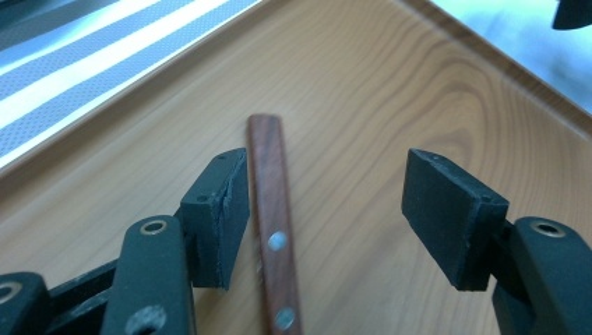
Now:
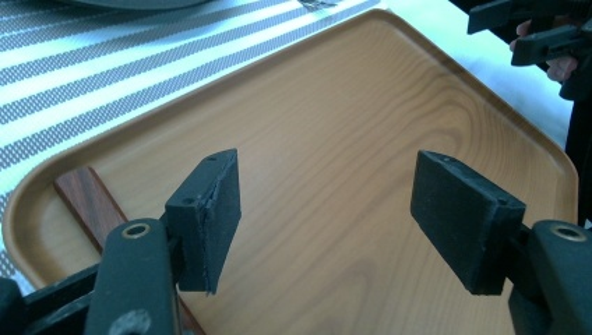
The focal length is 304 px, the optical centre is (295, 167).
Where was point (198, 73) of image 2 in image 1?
[33, 119]
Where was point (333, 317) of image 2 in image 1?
out of view
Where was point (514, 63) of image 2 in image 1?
[558, 26]
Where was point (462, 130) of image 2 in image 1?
[472, 130]
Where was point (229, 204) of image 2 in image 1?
on the gripper
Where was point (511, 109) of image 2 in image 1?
[540, 83]
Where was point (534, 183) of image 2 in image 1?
[577, 194]
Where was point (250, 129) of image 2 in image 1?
[117, 213]
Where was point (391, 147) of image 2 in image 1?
[364, 187]
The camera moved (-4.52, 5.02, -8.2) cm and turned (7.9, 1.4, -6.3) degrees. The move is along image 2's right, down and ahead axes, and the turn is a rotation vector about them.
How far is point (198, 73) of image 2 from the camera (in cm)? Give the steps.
Match in image 1: (33, 119)
Lens distortion: small
Corrected for the turn = (33, 119) rotated by (-7.9, -1.4, 6.3) degrees = (30, 132)
Parallax in x = 30 − 198 = -168 px
Pixels from centre = 30 − 295 = -265 px
Depth = (focal length × move right − pixels from centre × move ahead) ÷ parallax = (304 × (-4.52) − (-265) × (-8.2)) ÷ (-168) = (-1374.08 − 2173) ÷ (-168) = -3547.08 ÷ (-168) = 21.1 cm
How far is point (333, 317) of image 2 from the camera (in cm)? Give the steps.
Match in image 1: out of view, so can't triangulate
Depth by eye ≈ 14.9 cm
